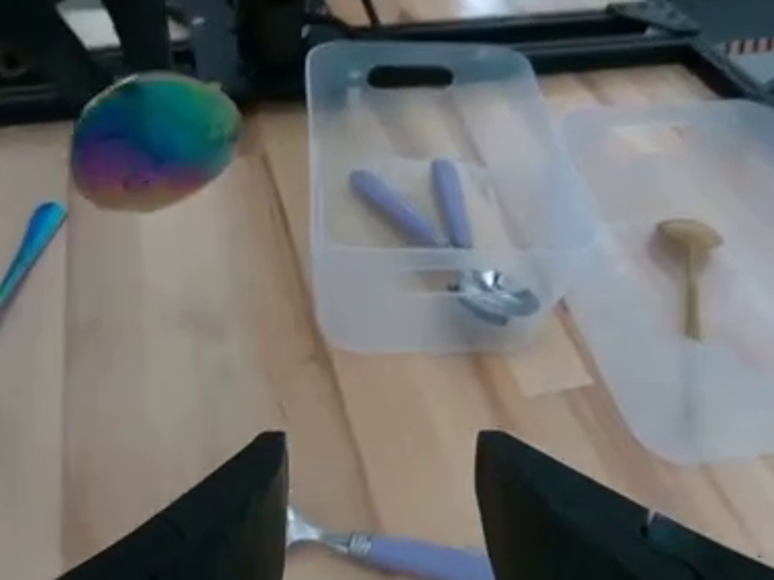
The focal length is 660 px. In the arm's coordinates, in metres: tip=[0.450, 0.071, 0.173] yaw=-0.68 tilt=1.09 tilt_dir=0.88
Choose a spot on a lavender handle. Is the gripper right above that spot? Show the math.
Lavender handle: pixel (445, 176)
Spot straight below the gripper: below the picture
Error right in the picture: about 0.074 m
Error up in the picture: about 0.334 m
Picture right, in the arm's axes = (cos(yaw), sin(yaw)) = (cos(-0.68), sin(-0.68)) = (0.778, -0.629)
Picture up, in the arm's axes = (-sin(yaw), cos(yaw)) = (0.629, 0.778)
Move = error right * picture right + error up * picture up = 0.074 * (0.778, -0.629) + 0.334 * (0.629, 0.778) = (0.268, 0.213) m
New position = tip + move = (0.450, 0.071) + (0.268, 0.213) = (0.718, 0.284) m
Length of the move = sqrt(0.268^2 + 0.213^2) = 0.342 m
Lined up (within 0.02 m)? 0.342 >= 0.02, so no
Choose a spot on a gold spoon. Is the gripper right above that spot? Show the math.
Gold spoon: pixel (693, 239)
Spot straight below the gripper: below the picture
Error right in the picture: about 0.231 m
Error up in the picture: about 0.277 m
Picture right, in the arm's axes = (cos(yaw), sin(yaw)) = (cos(-0.68), sin(-0.68)) = (0.778, -0.629)
Picture up, in the arm's axes = (-sin(yaw), cos(yaw)) = (0.629, 0.778)
Move = error right * picture right + error up * picture up = 0.231 * (0.778, -0.629) + 0.277 * (0.629, 0.778) = (0.354, 0.070) m
New position = tip + move = (0.450, 0.071) + (0.354, 0.070) = (0.804, 0.141) m
Length of the move = sqrt(0.354^2 + 0.070^2) = 0.361 m
Lined up (within 0.02 m)? 0.361 >= 0.02, so no
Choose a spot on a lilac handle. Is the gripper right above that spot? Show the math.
Lilac handle: pixel (445, 564)
Spot straight below the gripper: below the picture
Error right in the picture: about 0.044 m
Error up in the picture: about 0.059 m
Picture right, in the arm's axes = (cos(yaw), sin(yaw)) = (cos(-0.68), sin(-0.68)) = (0.778, -0.629)
Picture up, in the arm's axes = (-sin(yaw), cos(yaw)) = (0.629, 0.778)
Move = error right * picture right + error up * picture up = 0.044 * (0.778, -0.629) + 0.059 * (0.629, 0.778) = (0.071, 0.018) m
New position = tip + move = (0.450, 0.071) + (0.071, 0.018) = (0.521, 0.089) m
Length of the move = sqrt(0.071^2 + 0.018^2) = 0.073 m
Lined up (within 0.02 m)? 0.073 >= 0.02, so no
